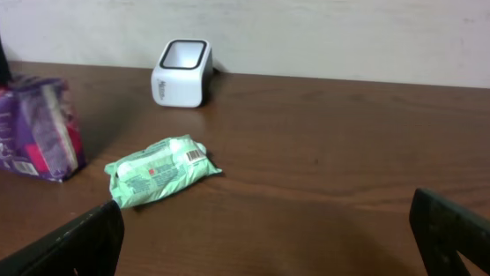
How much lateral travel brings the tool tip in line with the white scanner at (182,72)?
Left 12.9 centimeters
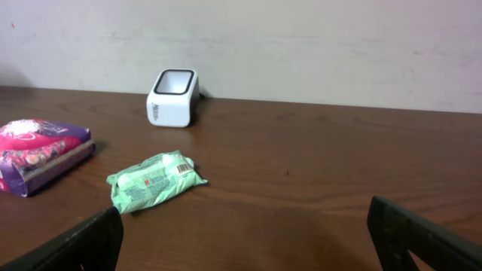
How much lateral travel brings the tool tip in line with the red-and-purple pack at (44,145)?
Left 27.4 centimeters
